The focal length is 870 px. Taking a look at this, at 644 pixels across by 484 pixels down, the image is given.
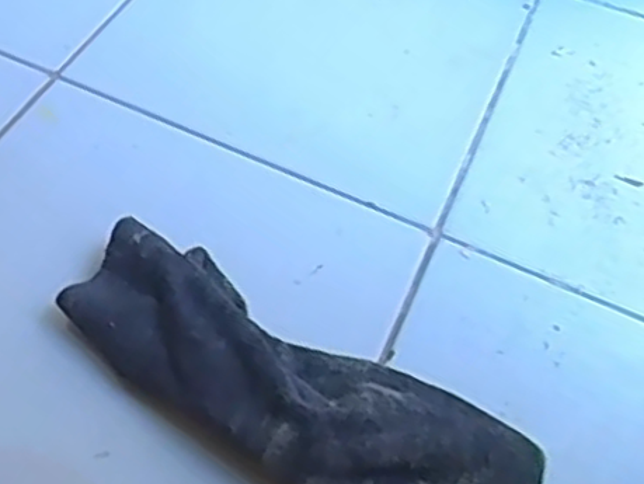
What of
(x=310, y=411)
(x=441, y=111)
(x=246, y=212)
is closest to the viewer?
(x=310, y=411)

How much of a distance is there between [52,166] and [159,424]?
201 mm

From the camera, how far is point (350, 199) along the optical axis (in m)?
0.59

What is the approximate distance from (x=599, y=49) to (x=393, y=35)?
16.0 centimetres

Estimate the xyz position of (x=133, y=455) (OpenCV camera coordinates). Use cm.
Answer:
(-10.1, 11.2, 47.4)

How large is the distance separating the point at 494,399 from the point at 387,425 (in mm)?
81

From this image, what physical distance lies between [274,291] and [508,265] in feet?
0.49

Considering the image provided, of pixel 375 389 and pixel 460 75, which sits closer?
pixel 375 389

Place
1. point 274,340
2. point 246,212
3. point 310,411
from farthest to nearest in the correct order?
1. point 246,212
2. point 274,340
3. point 310,411

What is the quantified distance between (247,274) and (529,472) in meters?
0.19

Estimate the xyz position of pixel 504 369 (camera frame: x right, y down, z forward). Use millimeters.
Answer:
(103, 71, 531)

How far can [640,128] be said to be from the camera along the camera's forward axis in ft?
2.15

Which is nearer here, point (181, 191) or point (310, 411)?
point (310, 411)

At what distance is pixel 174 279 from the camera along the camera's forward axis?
0.49 m

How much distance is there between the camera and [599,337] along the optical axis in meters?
0.55

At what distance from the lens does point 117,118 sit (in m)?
0.61

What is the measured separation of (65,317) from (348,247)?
18.2cm

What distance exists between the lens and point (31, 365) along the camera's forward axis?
0.50 m

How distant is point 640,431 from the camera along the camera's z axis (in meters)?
0.52

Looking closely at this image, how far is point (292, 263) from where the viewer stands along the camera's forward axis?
55.8 cm

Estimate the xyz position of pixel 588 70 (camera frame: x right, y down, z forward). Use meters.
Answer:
(0.207, -0.135, 0.694)

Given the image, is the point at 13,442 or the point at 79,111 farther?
the point at 79,111

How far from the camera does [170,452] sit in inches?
18.71
